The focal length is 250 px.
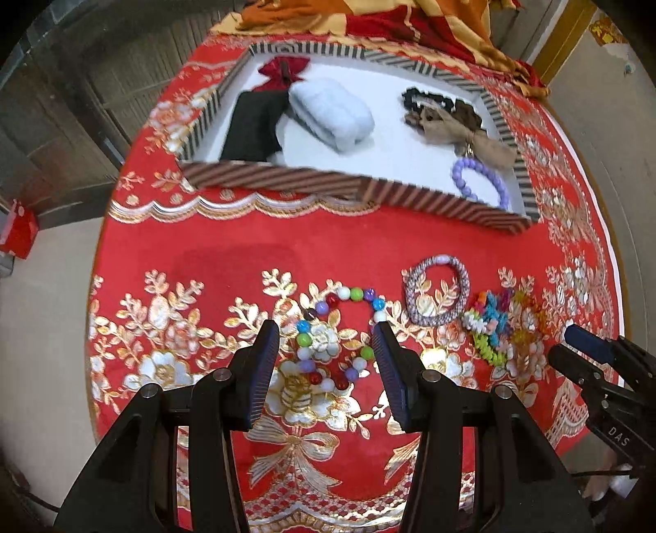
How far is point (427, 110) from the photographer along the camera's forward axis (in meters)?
0.202

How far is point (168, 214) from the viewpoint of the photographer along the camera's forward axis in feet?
0.617

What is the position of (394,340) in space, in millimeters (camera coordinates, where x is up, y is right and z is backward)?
(-30, 29, -101)

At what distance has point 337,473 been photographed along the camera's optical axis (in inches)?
5.59

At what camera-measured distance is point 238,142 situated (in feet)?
0.573

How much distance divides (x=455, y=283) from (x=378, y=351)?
0.388 feet

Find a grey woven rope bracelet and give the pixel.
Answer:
[437, 288]

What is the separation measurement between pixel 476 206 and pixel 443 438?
180 mm

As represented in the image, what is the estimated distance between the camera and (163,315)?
0.165 metres

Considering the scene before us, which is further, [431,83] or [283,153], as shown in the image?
[431,83]

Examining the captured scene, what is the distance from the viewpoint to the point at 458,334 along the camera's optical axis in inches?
6.99

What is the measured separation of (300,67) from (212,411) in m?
0.346

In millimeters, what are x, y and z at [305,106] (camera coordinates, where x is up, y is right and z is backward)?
(145, -17, -193)

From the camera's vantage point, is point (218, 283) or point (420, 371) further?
point (218, 283)

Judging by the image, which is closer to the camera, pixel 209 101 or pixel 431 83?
pixel 209 101

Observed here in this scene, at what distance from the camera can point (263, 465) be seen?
5.53 inches

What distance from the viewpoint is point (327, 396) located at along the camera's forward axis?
6.30 inches

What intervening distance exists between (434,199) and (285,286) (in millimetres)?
131
